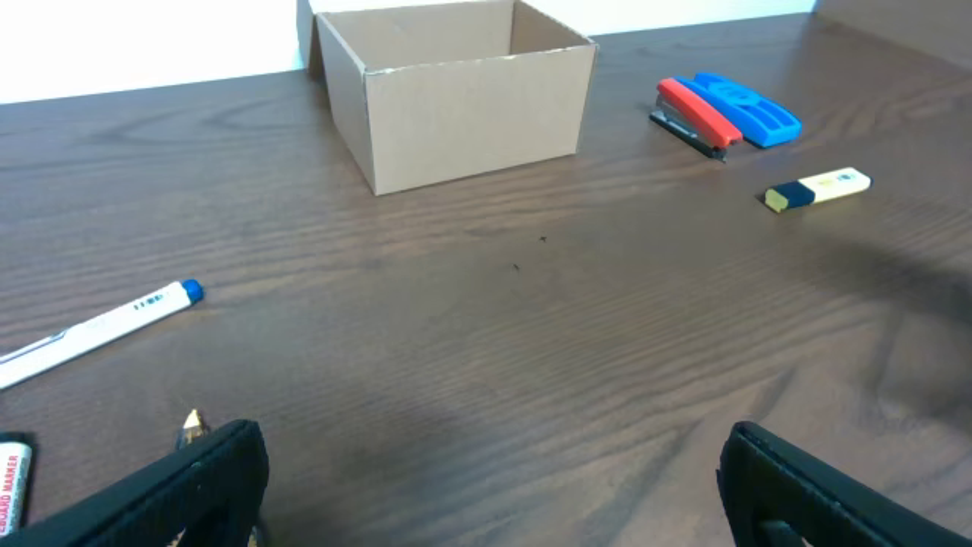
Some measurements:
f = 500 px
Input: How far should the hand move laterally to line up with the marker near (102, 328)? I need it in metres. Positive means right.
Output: -0.211
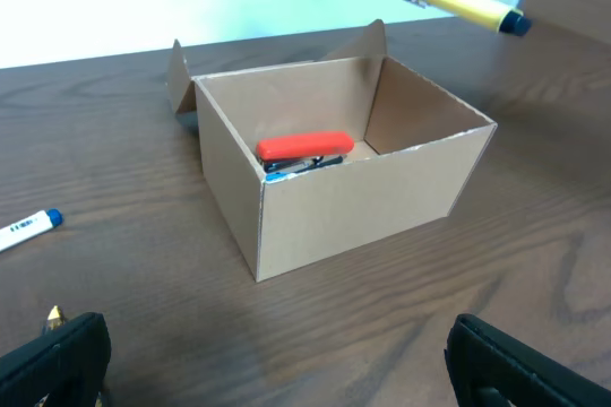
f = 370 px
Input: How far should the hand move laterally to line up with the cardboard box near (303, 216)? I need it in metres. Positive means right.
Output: 0.019
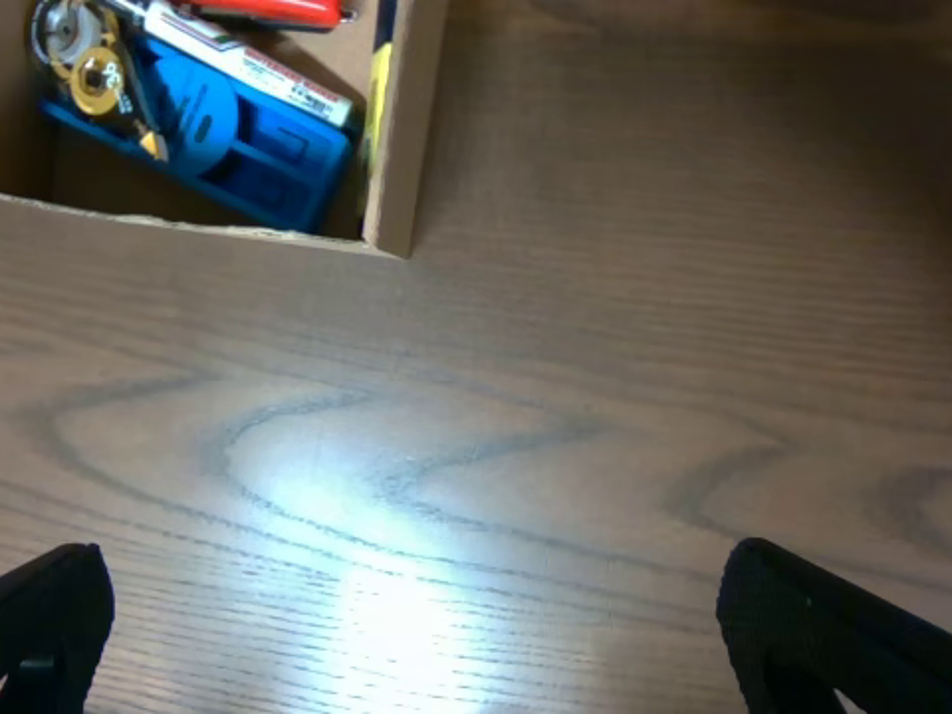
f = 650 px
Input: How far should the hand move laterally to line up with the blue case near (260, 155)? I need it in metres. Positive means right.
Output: -0.069
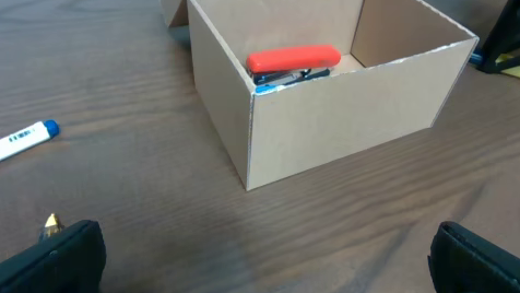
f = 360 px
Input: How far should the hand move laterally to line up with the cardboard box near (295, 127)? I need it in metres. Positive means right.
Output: 0.021
